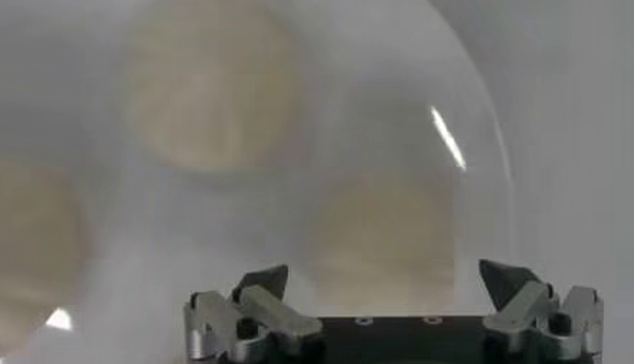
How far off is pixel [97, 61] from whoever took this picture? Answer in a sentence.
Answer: That's 213 mm.
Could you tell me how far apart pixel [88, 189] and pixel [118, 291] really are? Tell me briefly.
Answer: Roughly 48 mm.
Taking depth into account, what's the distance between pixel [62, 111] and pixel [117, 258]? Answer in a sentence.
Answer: I'd say 68 mm.
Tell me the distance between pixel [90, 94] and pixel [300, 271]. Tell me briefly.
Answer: Best guess: 125 mm.
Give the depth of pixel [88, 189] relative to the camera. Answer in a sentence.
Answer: It's roughly 218 mm from the lens.
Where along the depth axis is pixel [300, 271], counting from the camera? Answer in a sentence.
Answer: The depth is 242 mm.
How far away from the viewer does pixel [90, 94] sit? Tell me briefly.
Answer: Roughly 215 mm.
